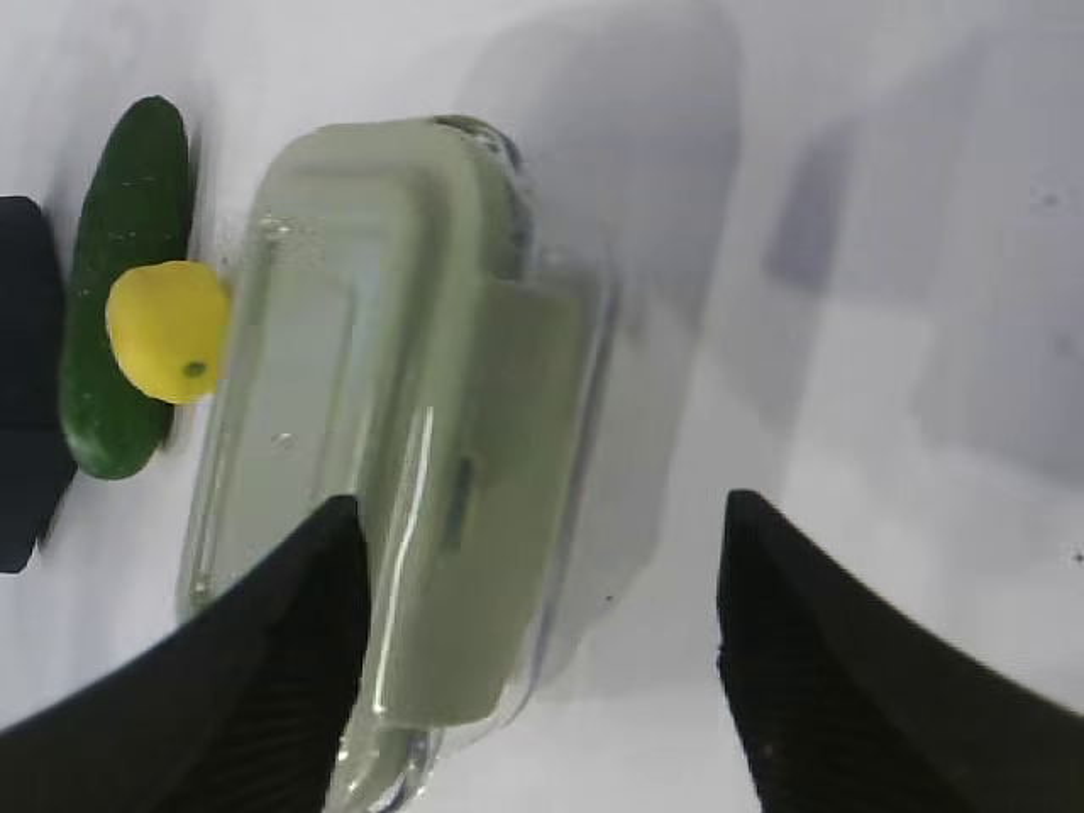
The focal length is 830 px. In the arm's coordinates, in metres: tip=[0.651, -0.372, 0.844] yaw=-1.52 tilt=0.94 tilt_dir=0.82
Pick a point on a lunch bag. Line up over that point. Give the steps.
Lunch bag: pixel (26, 381)
Spot straight below the gripper: (742, 545)
Offset right in the image ≈ -0.404 m
Offset up in the image ≈ 0.086 m
Image right, in the arm's axes = (cos(yaw), sin(yaw)) = (cos(-1.52), sin(-1.52)) = (0.051, -0.999)
Image up, in the arm's axes = (-sin(yaw), cos(yaw)) = (0.999, 0.051)
Move = offset right × image right + offset up × image up = -0.404 × (0.051, -0.999) + 0.086 × (0.999, 0.051) = (0.065, 0.408) m
New position = tip + move = (0.651, -0.372) + (0.065, 0.408) = (0.716, 0.036) m
Distance to move = √(0.065² + 0.408²) = 0.413 m
Already lined up (within 0.02 m)? 0.413 ≥ 0.02, so no
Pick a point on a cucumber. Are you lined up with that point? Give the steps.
Cucumber: pixel (139, 195)
Spot straight below the gripper: (742, 545)
Offset right in the image ≈ -0.277 m
Offset up in the image ≈ 0.151 m
Image right, in the arm's axes = (cos(yaw), sin(yaw)) = (cos(-1.52), sin(-1.52)) = (0.051, -0.999)
Image up, in the arm's axes = (-sin(yaw), cos(yaw)) = (0.999, 0.051)
Move = offset right × image right + offset up × image up = -0.277 × (0.051, -0.999) + 0.151 × (0.999, 0.051) = (0.137, 0.284) m
New position = tip + move = (0.651, -0.372) + (0.137, 0.284) = (0.788, -0.088) m
Distance to move = √(0.137² + 0.284²) = 0.315 m
Lined up (within 0.02 m)? 0.315 ≥ 0.02, so no
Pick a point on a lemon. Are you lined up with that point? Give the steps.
Lemon: pixel (163, 331)
Spot straight below the gripper: (742, 545)
Offset right in the image ≈ -0.217 m
Offset up in the image ≈ 0.078 m
Image right, in the arm's axes = (cos(yaw), sin(yaw)) = (cos(-1.52), sin(-1.52)) = (0.051, -0.999)
Image up, in the arm's axes = (-sin(yaw), cos(yaw)) = (0.999, 0.051)
Move = offset right × image right + offset up × image up = -0.217 × (0.051, -0.999) + 0.078 × (0.999, 0.051) = (0.067, 0.221) m
New position = tip + move = (0.651, -0.372) + (0.067, 0.221) = (0.718, -0.151) m
Distance to move = √(0.067² + 0.221²) = 0.231 m
Lined up (within 0.02 m)? 0.231 ≥ 0.02, so no
